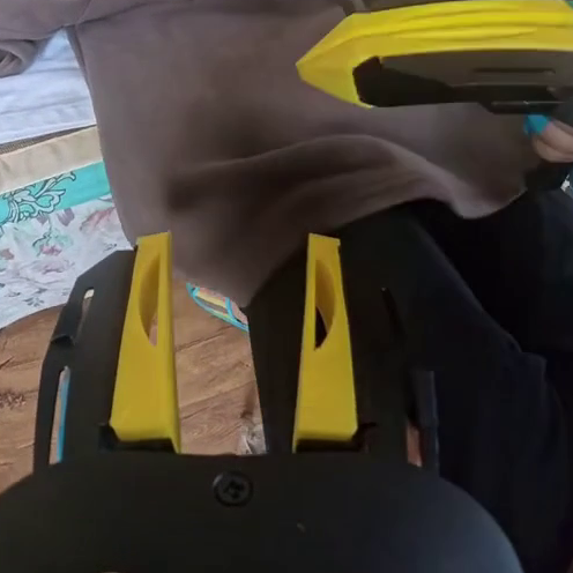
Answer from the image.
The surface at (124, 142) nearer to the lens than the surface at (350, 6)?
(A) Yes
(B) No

A

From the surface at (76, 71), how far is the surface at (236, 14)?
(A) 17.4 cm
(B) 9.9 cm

A

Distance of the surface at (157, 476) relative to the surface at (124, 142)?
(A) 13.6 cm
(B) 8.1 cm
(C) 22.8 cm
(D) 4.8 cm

C

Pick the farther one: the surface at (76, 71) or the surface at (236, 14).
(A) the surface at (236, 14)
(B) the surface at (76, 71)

A

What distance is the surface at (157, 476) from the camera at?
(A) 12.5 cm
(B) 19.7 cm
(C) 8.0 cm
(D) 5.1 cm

D

